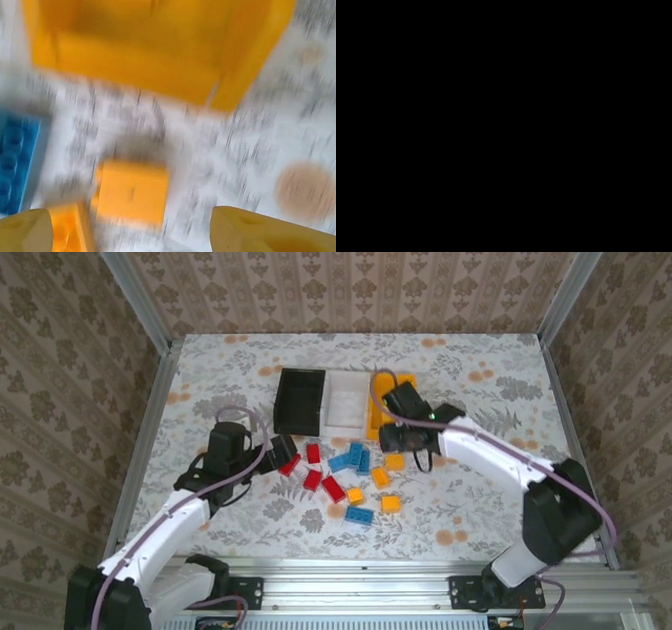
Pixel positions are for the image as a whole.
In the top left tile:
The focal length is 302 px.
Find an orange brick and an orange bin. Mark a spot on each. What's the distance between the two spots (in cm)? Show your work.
Orange brick: pixel (131, 192), depth ~ 17.1 cm
Orange bin: pixel (126, 64), depth ~ 16.6 cm
Difference across the image ~ 7.2 cm
Depth difference = 17.1 - 16.6 = 0.5 cm
Distance = sqrt(difference across the image**2 + depth difference**2) = sqrt(7.2**2 + 0.5**2) = 7.2 cm
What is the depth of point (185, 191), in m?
0.200
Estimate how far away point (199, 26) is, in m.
0.201
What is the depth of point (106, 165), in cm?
17.3
